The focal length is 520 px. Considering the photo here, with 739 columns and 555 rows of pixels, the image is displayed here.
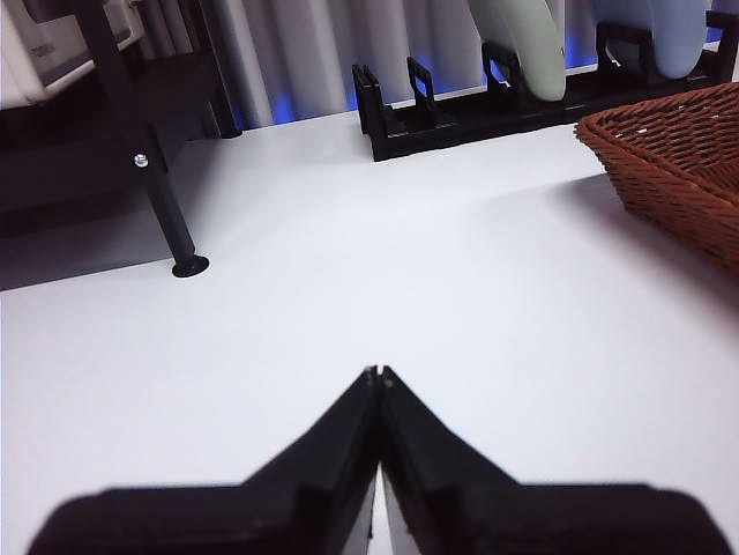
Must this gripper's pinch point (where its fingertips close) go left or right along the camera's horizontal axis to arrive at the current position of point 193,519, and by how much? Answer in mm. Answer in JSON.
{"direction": "left", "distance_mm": 18}

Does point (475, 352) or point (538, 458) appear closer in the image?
point (538, 458)

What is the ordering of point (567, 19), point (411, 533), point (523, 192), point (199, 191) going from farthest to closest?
point (567, 19) → point (199, 191) → point (523, 192) → point (411, 533)

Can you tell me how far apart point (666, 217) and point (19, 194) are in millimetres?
433

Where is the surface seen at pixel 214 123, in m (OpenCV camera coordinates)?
(-0.222, -0.210, 0.712)

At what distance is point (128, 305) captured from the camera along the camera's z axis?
38.8 centimetres

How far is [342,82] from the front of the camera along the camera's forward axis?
0.73 m

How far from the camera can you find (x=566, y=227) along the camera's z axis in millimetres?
392

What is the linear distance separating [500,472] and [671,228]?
1.096 feet

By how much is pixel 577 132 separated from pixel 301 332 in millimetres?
256

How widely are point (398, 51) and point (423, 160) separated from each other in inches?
9.58

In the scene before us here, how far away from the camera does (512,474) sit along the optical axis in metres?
0.23

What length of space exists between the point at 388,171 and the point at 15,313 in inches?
13.53

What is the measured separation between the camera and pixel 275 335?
334mm

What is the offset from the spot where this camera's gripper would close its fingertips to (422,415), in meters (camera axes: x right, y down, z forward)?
(0.009, 0.000, -0.032)

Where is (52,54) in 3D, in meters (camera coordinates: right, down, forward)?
(-0.228, -0.156, 0.367)

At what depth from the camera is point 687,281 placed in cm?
32.1

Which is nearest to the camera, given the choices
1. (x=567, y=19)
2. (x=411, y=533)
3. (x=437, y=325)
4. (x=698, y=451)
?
(x=411, y=533)

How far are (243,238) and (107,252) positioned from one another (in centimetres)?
12.3

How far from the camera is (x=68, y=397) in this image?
31.2 cm

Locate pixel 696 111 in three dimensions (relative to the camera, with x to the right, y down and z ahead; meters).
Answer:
(0.254, -0.133, 0.419)

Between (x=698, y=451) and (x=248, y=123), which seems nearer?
(x=698, y=451)

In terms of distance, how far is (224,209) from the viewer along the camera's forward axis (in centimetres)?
50.8

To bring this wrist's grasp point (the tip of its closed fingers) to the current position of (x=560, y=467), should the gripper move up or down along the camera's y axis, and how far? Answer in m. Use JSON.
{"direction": "down", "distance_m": 0.056}

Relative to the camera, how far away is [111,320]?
1.229ft

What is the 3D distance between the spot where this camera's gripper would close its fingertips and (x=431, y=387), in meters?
0.15
